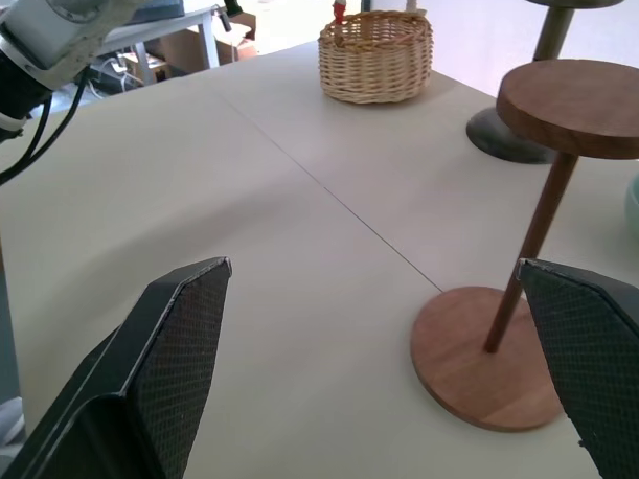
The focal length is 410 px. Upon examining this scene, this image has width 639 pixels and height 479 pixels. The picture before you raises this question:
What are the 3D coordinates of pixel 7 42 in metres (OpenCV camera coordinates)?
(-0.225, -0.143, 0.293)

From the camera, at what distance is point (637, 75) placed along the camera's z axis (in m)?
0.213

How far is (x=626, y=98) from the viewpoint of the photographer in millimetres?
197

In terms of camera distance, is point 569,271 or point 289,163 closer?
point 569,271

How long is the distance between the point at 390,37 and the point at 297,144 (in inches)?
12.13

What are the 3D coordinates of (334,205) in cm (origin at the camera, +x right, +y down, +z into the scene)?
(1.9, -4.2, 51.0)

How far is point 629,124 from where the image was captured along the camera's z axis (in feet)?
0.592

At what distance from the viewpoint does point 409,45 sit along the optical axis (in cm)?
66.3

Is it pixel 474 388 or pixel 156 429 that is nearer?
pixel 156 429

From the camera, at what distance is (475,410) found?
1.037ft

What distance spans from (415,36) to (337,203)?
35.0 cm

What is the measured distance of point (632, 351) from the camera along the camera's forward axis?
65 mm

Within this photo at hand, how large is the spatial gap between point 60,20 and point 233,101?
17.98 inches

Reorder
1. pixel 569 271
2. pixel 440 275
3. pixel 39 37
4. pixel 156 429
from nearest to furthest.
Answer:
1. pixel 156 429
2. pixel 569 271
3. pixel 39 37
4. pixel 440 275

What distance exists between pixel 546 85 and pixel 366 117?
46.2 centimetres

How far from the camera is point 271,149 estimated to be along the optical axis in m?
0.611

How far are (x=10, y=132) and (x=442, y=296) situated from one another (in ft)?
1.292

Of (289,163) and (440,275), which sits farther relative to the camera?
(289,163)

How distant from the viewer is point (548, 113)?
19.3cm

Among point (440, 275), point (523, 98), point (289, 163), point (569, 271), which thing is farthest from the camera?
point (289, 163)

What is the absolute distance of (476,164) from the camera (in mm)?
557

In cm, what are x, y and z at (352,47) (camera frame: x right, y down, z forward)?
(5.4, -30.7, 65.7)
